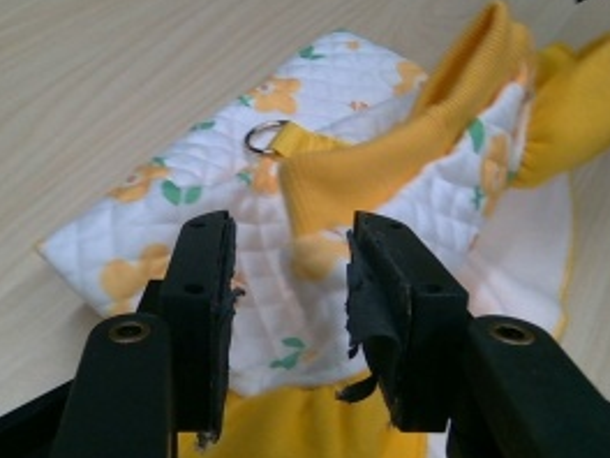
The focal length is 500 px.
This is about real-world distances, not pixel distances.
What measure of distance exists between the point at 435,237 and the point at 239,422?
0.089 m

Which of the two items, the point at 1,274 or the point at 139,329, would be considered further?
the point at 1,274

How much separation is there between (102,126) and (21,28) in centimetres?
9.1

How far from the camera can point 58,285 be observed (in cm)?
18.5

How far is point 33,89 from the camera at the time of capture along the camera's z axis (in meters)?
0.240

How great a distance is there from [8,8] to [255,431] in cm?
27.1

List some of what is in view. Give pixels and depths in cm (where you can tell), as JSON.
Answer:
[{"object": "small metal ring", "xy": [264, 135]}, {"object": "garment", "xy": [303, 183], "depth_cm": 14.8}]

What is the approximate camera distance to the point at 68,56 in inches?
10.14

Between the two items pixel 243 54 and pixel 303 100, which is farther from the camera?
pixel 243 54

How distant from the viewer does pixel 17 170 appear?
0.691ft

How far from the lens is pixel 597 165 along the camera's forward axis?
0.285 m

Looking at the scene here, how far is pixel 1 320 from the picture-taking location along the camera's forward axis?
0.173m

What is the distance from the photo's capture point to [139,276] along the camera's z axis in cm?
16.0

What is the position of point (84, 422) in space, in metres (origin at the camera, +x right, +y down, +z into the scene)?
(-0.024, 0.021, 0.052)

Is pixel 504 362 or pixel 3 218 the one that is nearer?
pixel 504 362

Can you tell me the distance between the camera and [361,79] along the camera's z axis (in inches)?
9.74

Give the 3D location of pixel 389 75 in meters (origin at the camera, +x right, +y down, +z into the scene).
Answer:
(0.041, -0.076, 0.253)

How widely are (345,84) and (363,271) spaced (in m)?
0.165
